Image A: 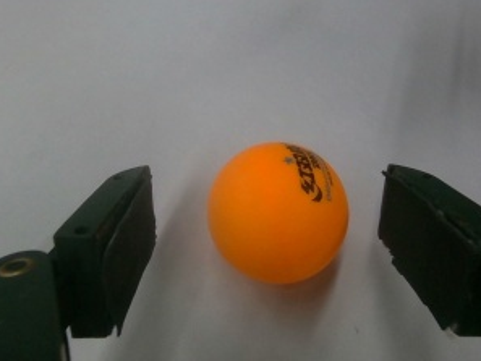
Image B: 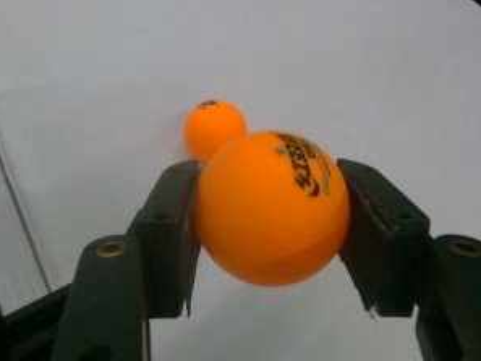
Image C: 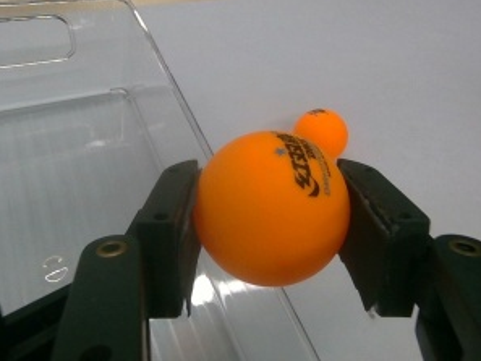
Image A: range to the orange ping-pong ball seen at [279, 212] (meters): 0.084
